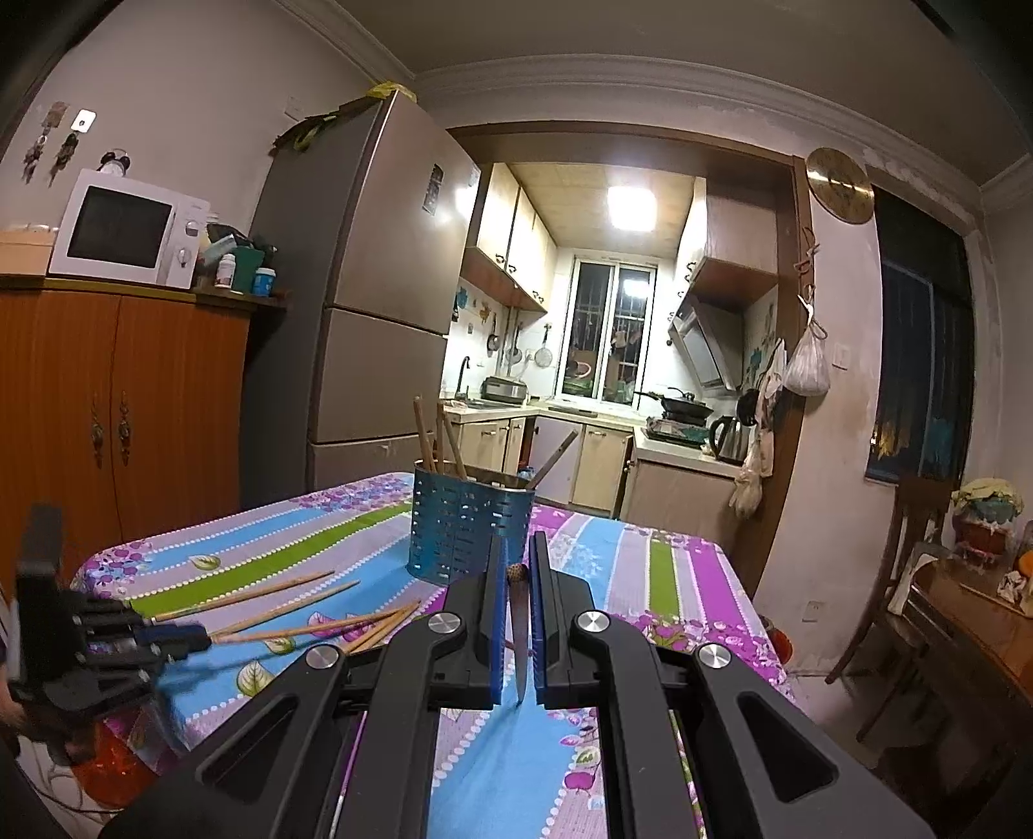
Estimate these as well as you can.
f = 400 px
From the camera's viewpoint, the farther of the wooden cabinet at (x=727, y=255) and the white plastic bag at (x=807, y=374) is the wooden cabinet.
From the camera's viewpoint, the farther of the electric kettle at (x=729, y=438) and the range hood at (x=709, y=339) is the range hood.
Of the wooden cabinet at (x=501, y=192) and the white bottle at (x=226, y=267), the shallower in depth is the white bottle.
